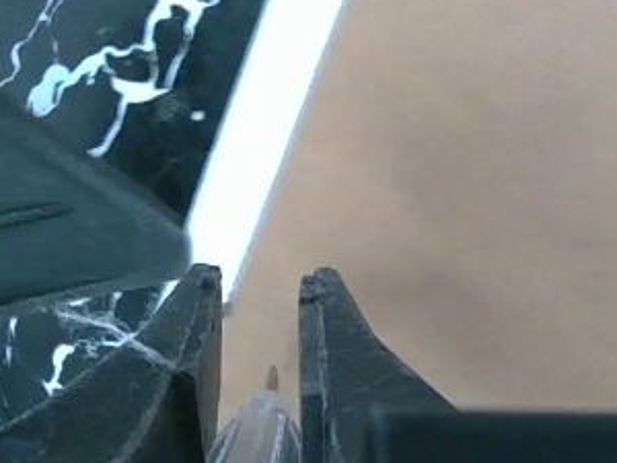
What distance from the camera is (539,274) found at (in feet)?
0.675

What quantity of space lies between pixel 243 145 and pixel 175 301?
0.390 ft

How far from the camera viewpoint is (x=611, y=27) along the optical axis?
0.194 meters

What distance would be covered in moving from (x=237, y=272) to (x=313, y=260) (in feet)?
0.075

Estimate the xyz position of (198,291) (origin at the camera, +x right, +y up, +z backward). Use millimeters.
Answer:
(-16, -8, -128)

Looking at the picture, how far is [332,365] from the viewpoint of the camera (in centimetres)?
9.8

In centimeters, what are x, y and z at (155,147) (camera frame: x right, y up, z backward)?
(-4.7, 2.6, -27.2)

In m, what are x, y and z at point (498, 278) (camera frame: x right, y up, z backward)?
(0.045, -0.011, -0.210)

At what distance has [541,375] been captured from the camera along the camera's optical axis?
8.18 inches

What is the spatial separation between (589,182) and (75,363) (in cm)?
17.3

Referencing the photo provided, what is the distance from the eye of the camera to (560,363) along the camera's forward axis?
0.674ft

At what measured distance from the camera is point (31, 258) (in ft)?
0.719

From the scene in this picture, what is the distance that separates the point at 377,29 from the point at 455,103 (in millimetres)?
27

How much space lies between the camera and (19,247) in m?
0.217

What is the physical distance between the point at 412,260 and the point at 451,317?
1.7 cm

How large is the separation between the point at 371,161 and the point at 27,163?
83 mm

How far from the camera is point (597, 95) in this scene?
0.197 m

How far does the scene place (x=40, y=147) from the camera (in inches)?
8.32
